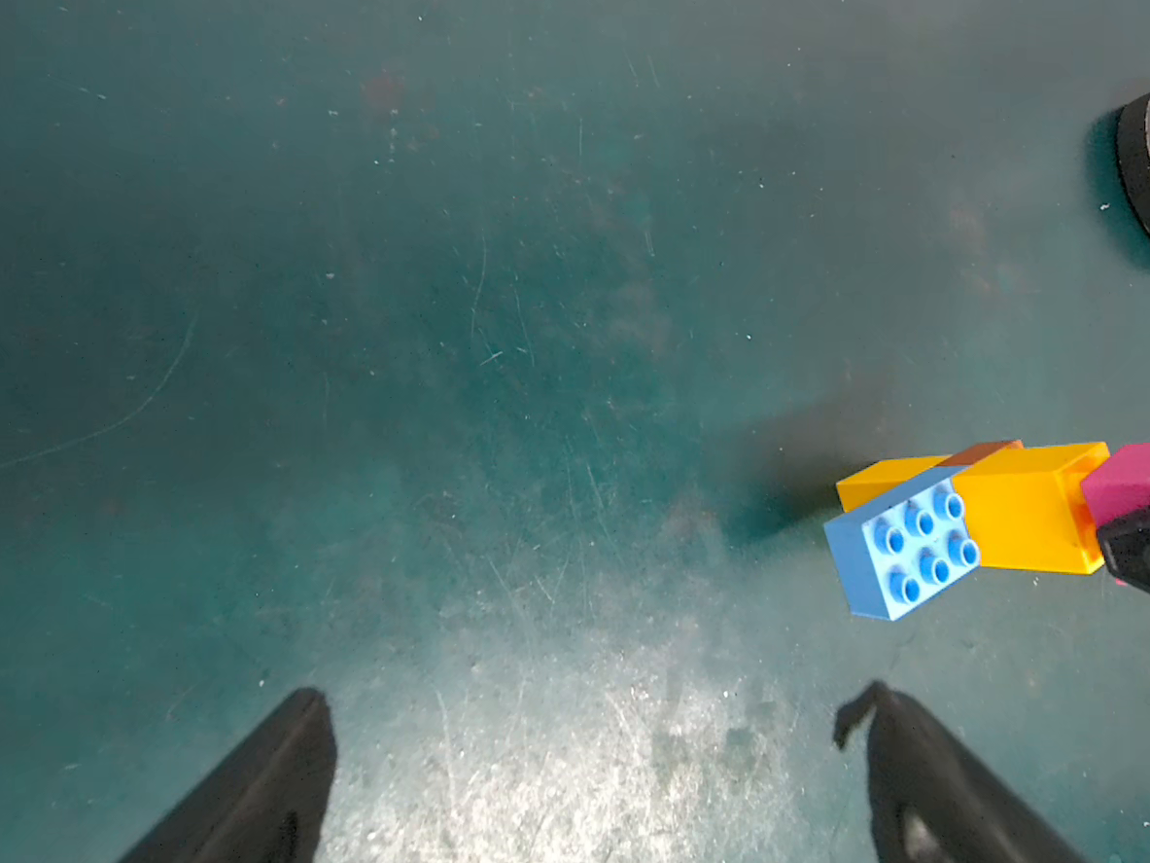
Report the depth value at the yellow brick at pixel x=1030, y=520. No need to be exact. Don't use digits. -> Eight inches
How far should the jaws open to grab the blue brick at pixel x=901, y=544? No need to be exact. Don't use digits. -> Two inches
